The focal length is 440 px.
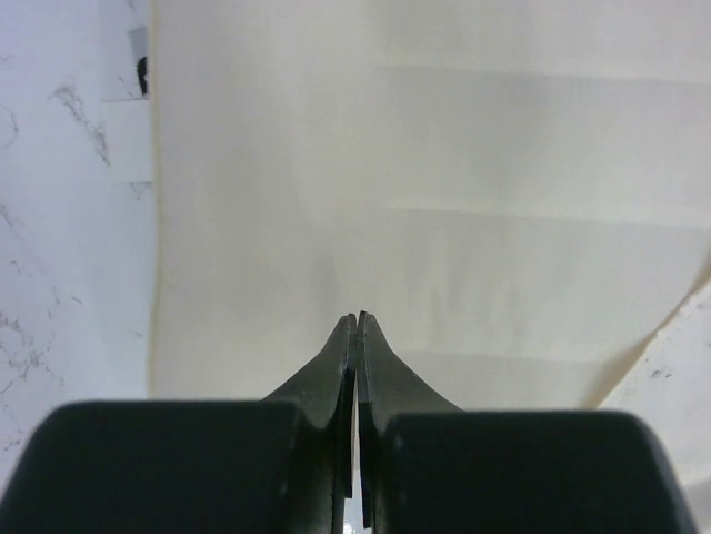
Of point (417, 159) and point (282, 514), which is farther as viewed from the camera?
point (417, 159)

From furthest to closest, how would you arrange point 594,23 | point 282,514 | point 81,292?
1. point 81,292
2. point 594,23
3. point 282,514

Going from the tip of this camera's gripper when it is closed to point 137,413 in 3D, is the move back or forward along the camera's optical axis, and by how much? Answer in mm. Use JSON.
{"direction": "back", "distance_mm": 116}

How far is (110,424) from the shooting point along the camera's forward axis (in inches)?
1.29

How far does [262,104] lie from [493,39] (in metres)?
0.14

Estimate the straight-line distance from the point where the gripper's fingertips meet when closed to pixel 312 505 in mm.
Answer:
99

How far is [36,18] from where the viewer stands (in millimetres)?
260

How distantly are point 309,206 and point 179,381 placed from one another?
0.15 m

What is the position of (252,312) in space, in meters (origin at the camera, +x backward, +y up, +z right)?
(-0.289, -0.029, -0.072)

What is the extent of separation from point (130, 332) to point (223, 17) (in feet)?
0.69

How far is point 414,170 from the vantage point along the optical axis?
0.27 meters

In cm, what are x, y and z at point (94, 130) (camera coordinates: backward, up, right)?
(-27.1, 8.7, -16.8)

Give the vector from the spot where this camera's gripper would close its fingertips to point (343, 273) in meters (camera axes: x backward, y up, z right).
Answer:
(-0.133, 0.016, -0.010)

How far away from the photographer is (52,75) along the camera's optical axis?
0.27 meters

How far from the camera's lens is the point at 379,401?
0.254 feet

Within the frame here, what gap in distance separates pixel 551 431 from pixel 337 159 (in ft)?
0.83

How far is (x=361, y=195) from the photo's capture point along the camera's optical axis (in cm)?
27.5

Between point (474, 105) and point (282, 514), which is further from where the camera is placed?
point (474, 105)

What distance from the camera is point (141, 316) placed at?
0.950 feet

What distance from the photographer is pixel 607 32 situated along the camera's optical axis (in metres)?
0.25

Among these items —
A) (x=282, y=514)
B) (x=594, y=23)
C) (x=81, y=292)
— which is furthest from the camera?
(x=81, y=292)

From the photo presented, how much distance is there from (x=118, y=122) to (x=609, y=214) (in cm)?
30.9

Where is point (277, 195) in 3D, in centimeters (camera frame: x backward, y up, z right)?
(-27.7, 4.7, -5.4)

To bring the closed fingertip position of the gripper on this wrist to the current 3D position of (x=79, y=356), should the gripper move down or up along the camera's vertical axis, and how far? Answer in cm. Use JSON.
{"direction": "down", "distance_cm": 4.1}

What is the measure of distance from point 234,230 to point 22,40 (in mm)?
169

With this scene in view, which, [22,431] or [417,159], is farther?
[22,431]

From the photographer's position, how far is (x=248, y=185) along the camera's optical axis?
0.28m
